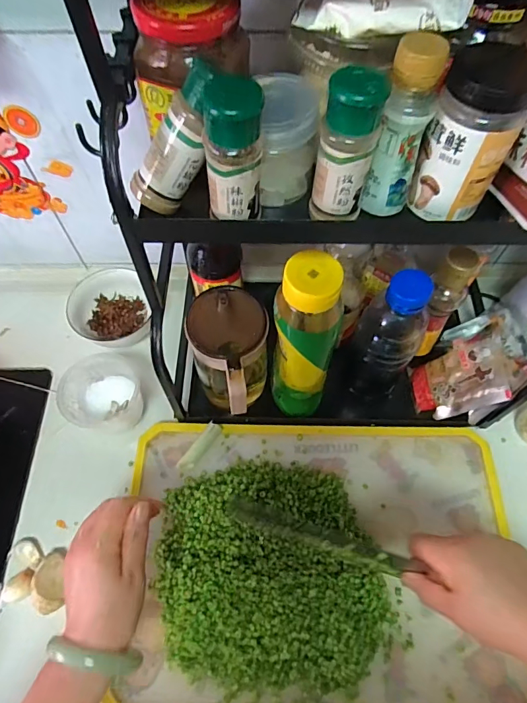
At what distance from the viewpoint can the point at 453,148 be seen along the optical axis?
0.276 meters

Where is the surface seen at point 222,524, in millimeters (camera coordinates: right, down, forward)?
(-45, 192, 477)

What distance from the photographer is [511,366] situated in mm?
505

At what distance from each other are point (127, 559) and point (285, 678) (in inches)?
8.30

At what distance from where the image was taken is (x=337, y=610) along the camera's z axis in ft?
1.406

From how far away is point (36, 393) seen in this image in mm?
582

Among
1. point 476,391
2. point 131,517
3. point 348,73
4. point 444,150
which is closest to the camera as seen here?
point 348,73

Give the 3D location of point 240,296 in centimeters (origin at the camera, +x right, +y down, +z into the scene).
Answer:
(-2.4, -5.8, 45.9)

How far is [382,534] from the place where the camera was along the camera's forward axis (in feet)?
1.599

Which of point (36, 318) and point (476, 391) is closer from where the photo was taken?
point (476, 391)

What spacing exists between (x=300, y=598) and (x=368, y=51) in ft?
1.543

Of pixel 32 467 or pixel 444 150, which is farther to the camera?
pixel 32 467

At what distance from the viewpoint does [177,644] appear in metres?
0.429

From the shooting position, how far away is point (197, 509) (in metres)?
0.485

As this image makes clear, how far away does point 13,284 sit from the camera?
2.175ft

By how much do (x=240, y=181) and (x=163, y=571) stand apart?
1.325 ft

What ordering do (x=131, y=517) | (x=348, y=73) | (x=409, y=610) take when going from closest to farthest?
1. (x=348, y=73)
2. (x=131, y=517)
3. (x=409, y=610)

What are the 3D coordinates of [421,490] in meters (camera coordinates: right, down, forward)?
(0.188, 0.166, 0.514)

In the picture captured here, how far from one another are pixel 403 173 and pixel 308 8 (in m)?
0.120

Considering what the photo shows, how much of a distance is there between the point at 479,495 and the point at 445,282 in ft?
0.848

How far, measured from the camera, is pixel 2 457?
0.534m

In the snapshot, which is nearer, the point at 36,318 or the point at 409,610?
the point at 409,610

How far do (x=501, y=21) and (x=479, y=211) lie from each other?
0.388 feet
